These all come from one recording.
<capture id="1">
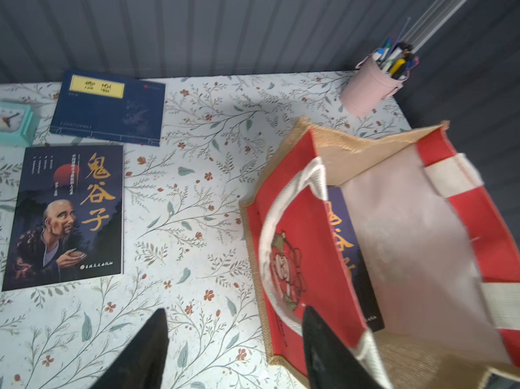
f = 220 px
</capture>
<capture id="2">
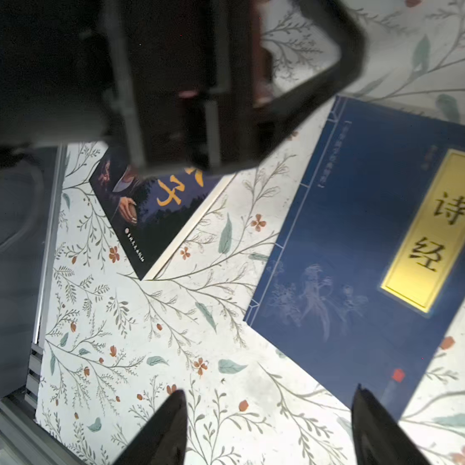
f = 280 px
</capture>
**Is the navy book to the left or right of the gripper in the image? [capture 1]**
left

